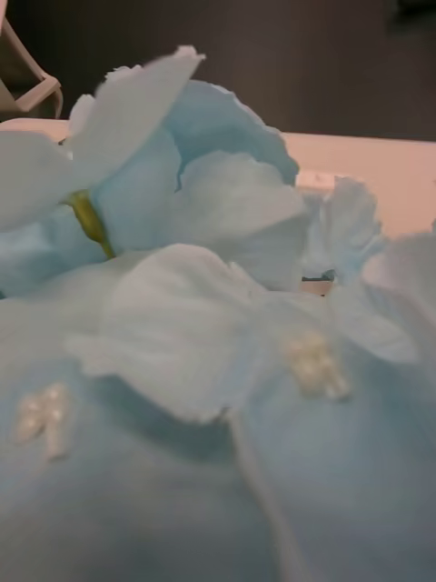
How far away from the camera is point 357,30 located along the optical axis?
5.161ft

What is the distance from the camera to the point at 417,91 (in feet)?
4.66

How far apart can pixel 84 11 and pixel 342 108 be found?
4.419ft

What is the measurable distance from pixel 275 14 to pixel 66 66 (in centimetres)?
99.1

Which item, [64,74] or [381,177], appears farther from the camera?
[64,74]

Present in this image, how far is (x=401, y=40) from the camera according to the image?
153.3 cm

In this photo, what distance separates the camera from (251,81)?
58.34 inches

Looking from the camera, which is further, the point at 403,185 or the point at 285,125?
the point at 285,125

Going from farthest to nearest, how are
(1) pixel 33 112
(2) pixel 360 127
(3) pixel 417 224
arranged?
(2) pixel 360 127, (1) pixel 33 112, (3) pixel 417 224

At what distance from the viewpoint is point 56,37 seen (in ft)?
5.42

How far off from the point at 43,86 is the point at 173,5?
1.28 metres

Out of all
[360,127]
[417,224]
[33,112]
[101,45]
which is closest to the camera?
[417,224]

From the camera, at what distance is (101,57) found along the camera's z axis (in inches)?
62.27

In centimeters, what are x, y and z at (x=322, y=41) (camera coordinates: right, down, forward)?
(46.8, -110.5, 155.7)

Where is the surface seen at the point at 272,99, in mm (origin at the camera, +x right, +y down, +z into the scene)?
(227, -778, 1436)

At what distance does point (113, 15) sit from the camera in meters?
1.70

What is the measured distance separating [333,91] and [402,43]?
42.5 cm

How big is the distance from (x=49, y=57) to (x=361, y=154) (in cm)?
176.1

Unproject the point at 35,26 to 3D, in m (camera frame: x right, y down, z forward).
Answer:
(-0.863, -1.269, 1.690)

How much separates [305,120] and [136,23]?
98.0cm

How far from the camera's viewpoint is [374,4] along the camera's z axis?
5.359ft

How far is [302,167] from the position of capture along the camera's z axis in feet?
1.32
